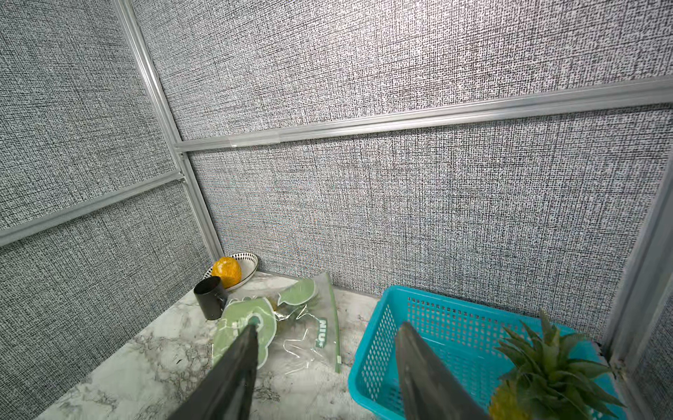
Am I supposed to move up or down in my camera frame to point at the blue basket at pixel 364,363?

down

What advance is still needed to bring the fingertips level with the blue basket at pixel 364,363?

roughly 20.9 centimeters

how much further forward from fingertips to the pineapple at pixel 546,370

roughly 10.8 centimeters

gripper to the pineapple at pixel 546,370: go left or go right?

right

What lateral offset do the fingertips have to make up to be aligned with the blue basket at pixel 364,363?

6.5 centimeters to the right

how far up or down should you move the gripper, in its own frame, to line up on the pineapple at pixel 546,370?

20.5 centimeters down

